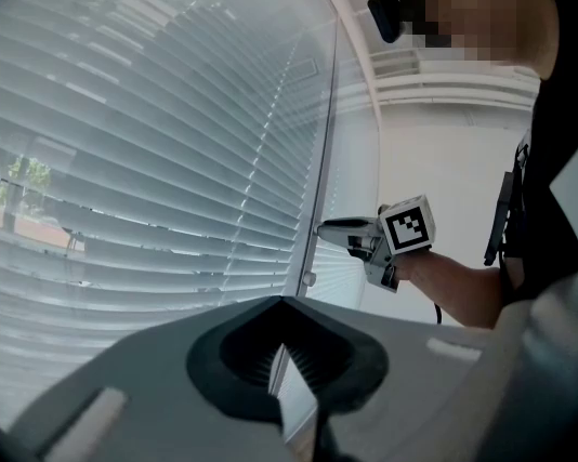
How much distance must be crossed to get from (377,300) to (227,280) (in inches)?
51.62

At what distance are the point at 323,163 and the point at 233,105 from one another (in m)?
0.243

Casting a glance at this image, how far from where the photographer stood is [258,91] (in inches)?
8.06

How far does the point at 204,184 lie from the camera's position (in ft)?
0.565

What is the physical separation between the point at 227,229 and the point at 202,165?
8.9 centimetres

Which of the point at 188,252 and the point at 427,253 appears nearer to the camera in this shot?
the point at 188,252

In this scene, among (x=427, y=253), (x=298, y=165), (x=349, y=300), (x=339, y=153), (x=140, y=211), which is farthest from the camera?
(x=349, y=300)

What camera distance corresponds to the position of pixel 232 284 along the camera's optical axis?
226mm

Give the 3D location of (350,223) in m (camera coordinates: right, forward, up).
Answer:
(0.118, 0.305, 0.013)

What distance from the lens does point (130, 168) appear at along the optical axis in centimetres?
10.3

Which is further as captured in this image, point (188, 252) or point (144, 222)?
point (188, 252)

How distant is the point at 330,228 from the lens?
30.5 centimetres

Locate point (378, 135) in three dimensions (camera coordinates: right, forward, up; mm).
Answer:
(864, 1297, 885)

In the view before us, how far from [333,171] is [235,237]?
39.0cm

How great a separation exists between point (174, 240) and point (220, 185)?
3.39 inches

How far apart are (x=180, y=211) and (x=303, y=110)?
1.072 ft

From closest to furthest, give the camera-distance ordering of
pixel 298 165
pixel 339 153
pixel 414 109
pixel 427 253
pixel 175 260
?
pixel 175 260, pixel 427 253, pixel 298 165, pixel 339 153, pixel 414 109

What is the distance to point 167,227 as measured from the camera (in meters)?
0.146

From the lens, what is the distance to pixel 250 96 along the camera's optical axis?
19.7cm

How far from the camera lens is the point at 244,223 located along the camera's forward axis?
23.1cm

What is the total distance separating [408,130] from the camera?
134.6 centimetres

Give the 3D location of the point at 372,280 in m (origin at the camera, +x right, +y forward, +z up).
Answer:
(0.152, 0.279, -0.092)

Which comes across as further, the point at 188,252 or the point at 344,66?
the point at 344,66
